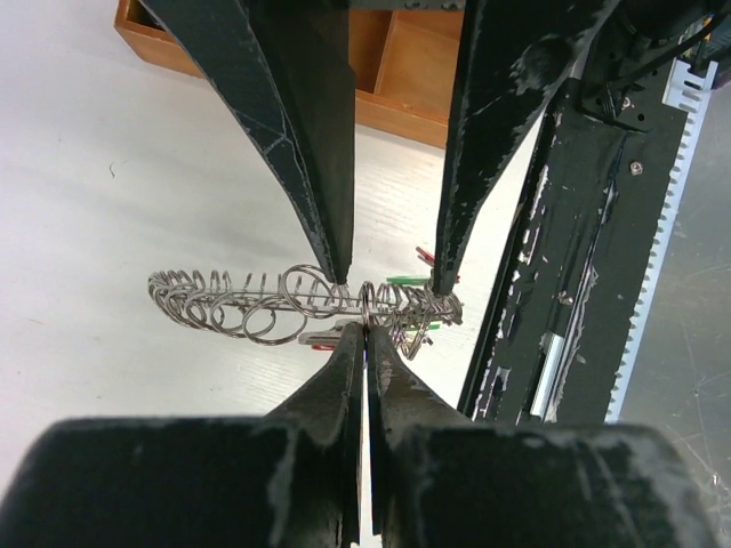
[request] What's the distance to point (474, 72) from the camera position, in cm?
[reply] 7 cm
[request] Camera-to-point (572, 338) range, in cm?
[reply] 37 cm
[request] Point (141, 192) and point (126, 17): which is further from the camera?
[reply] point (141, 192)
[request] I'm checking: point (657, 53) further than 70 cm from the camera?
[reply] nope
[request] Where along the depth axis is point (480, 354), counting from the camera, in cm?
[reply] 37 cm
[request] How far does point (575, 275) lie from the point of view of this shot, in cm?
[reply] 37 cm
